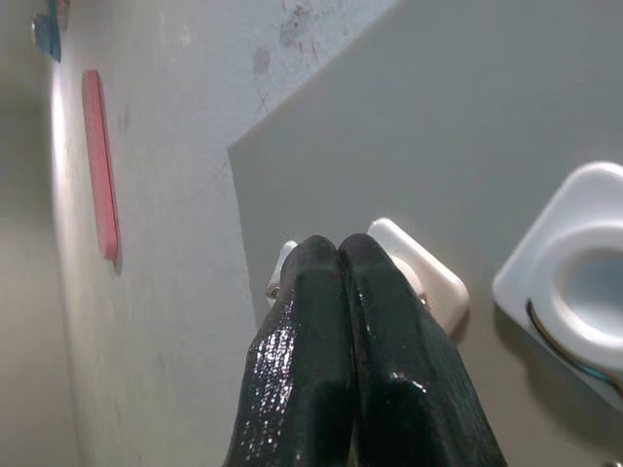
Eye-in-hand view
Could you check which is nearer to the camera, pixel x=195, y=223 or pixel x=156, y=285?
That would be pixel x=195, y=223.
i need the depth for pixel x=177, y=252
It's 32.5 centimeters away.
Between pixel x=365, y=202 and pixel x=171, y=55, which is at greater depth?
Pixel x=171, y=55 sits farther back.
